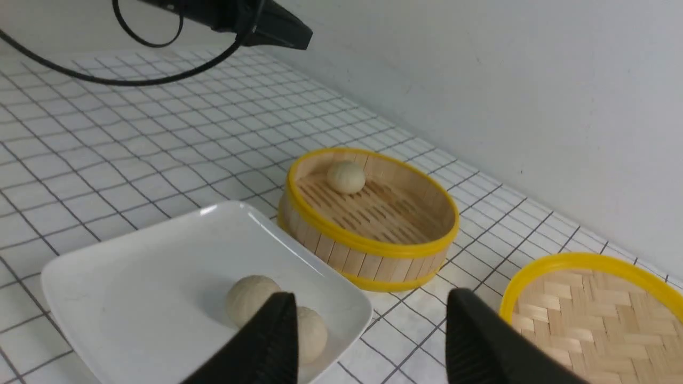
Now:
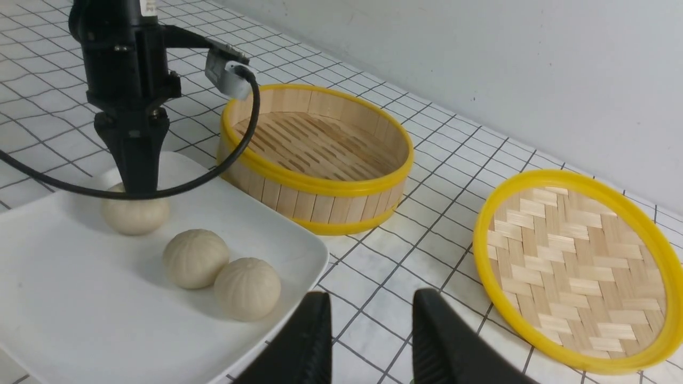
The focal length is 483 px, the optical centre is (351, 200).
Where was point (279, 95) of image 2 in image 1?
[339, 157]
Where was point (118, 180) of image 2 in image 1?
[192, 223]
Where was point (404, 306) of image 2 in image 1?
[439, 369]
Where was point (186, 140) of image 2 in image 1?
[252, 190]
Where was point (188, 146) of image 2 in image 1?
[253, 196]
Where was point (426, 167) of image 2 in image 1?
[469, 234]
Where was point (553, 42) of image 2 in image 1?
[601, 126]
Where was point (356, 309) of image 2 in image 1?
[394, 366]
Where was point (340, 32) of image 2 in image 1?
[397, 99]
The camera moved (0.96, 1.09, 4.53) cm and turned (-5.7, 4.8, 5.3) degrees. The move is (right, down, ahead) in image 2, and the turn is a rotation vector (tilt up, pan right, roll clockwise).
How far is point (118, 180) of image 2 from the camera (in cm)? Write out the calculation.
Same point in image 1: (192, 223)
Lens distortion: small
Without the rotation = (192, 223) rotated by (5.7, -4.8, -5.3) degrees = (147, 192)
Parallax in x = 147 − 118 = 29 px
Pixels from centre = 147 − 351 = -204 px
Depth = (focal length × move right − pixels from centre × move ahead) ÷ parallax = (483 × 0.96 − (-204) × 4.53) ÷ 29 = (463.68 − (-924.12)) ÷ 29 = 1387.8 ÷ 29 = 47.9 cm
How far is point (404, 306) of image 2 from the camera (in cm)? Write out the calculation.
Same point in image 1: (439, 369)
Lens distortion: small
Without the rotation = (439, 369) rotated by (5.7, -4.8, -5.3) degrees = (408, 308)
Parallax in x = 408 − 404 = 4 px, too small to triangulate
Estimated depth ≈ 44.5 cm
